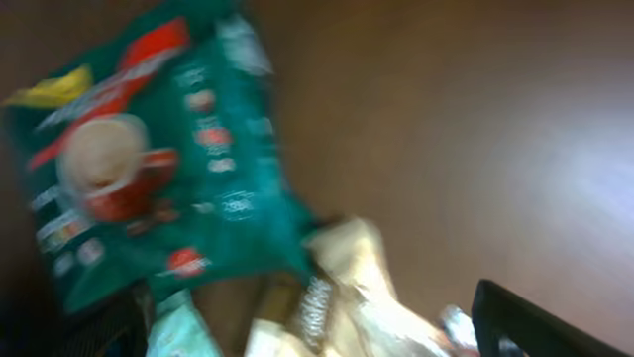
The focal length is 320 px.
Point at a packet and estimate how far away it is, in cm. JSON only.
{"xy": [163, 206], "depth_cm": 20.5}
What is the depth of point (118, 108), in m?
0.204
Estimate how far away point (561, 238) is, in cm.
22.1
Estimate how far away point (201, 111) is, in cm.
19.2
